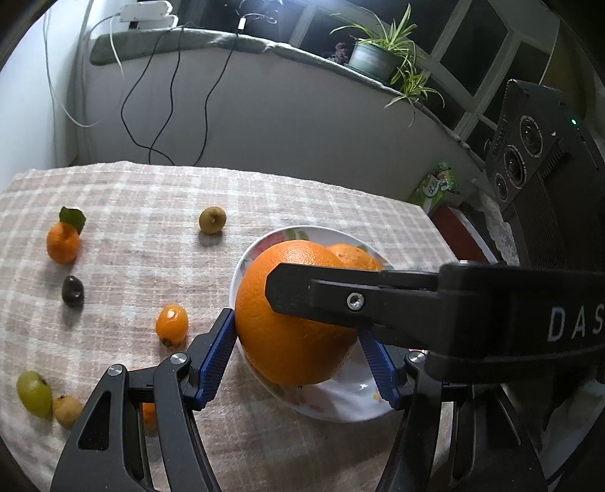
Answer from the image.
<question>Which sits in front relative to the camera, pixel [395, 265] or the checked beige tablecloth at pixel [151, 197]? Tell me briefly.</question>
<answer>It looks like the checked beige tablecloth at pixel [151, 197] is nearer.</answer>
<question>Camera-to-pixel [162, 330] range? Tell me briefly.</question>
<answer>The depth is 13.0 cm.</answer>
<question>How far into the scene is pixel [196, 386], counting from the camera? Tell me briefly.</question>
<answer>Approximately 6.5 cm.</answer>
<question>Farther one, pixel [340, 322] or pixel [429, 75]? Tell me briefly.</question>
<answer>Farther: pixel [429, 75]</answer>
